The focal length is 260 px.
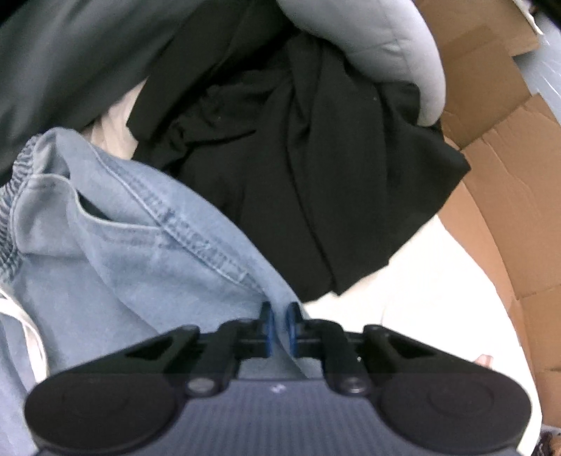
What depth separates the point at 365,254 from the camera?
18.8cm

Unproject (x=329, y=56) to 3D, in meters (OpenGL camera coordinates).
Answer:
(0.037, 0.135, -0.151)

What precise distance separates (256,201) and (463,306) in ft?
0.896

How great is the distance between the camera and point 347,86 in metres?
0.146

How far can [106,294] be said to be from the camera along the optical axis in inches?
6.39

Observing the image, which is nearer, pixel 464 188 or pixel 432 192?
pixel 432 192

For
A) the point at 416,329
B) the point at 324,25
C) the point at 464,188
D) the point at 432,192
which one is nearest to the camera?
the point at 324,25

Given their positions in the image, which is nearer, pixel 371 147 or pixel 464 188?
pixel 371 147

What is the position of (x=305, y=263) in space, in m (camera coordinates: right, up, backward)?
(0.019, -0.014, -0.177)

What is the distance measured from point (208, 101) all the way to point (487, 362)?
430 millimetres

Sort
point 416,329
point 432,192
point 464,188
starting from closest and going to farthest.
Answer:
point 432,192 → point 416,329 → point 464,188

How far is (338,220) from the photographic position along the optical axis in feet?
0.554

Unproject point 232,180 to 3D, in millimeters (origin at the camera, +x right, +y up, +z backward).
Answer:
(-28, 40, -159)

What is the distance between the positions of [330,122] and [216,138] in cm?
7.4

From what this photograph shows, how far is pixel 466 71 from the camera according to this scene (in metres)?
0.244

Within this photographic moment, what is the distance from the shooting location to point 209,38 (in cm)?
13.8

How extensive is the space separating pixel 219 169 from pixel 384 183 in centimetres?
10.9

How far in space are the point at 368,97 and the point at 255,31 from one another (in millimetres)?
96

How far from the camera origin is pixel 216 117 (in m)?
0.159

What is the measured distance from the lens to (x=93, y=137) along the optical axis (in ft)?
0.567

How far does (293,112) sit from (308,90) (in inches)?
0.76

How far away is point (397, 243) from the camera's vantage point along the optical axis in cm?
19.8

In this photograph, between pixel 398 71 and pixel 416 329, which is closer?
pixel 398 71
